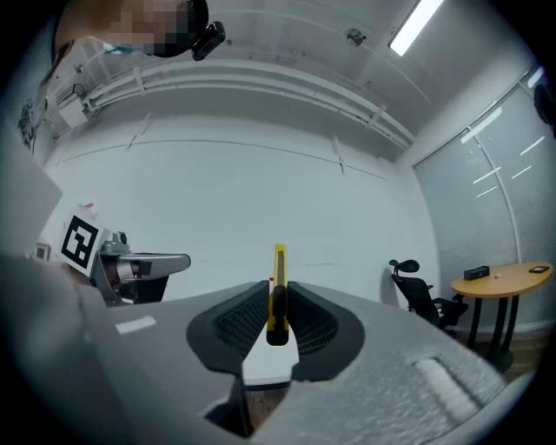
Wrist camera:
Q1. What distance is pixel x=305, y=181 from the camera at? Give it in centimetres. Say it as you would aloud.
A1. one hundred fourteen centimetres

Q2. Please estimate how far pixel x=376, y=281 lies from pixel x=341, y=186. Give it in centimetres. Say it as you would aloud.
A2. ninety-eight centimetres

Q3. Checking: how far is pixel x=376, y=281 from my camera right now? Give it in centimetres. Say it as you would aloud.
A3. one hundred one centimetres

